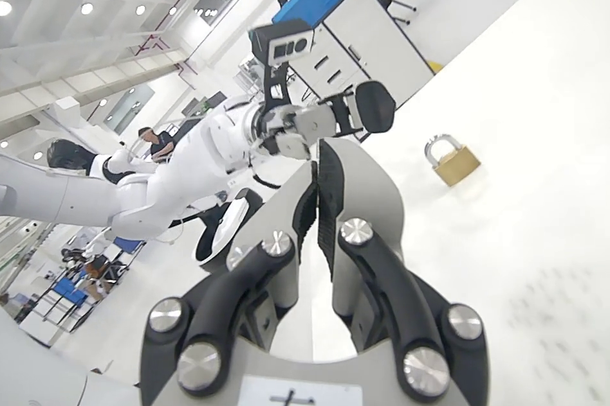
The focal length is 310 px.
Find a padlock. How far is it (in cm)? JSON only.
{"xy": [458, 164], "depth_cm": 34.1}
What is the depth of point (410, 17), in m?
4.012
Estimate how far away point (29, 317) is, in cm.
446.6
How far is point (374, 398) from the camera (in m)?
0.052
